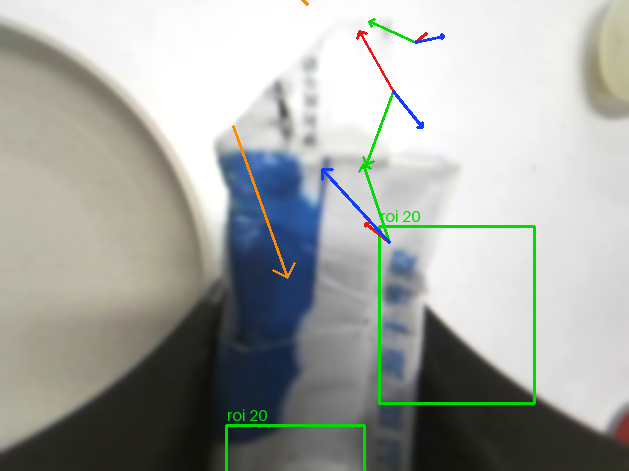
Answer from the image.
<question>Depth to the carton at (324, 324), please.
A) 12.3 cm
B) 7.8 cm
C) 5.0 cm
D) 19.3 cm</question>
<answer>B</answer>
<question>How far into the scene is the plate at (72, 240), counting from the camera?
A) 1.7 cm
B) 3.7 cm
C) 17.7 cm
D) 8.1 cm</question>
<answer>C</answer>
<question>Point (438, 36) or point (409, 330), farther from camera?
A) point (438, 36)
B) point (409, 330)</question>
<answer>A</answer>
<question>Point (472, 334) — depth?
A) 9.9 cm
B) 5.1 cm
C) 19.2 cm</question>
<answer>C</answer>
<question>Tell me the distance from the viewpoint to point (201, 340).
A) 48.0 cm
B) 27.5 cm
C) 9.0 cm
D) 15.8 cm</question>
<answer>C</answer>
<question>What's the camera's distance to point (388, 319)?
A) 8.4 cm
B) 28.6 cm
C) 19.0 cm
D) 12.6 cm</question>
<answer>A</answer>
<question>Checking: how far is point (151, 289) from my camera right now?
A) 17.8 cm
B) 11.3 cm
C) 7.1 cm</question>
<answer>A</answer>
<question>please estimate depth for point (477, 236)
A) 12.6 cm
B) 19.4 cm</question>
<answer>B</answer>
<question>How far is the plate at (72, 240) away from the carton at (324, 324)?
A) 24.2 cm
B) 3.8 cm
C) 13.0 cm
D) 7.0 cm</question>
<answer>C</answer>
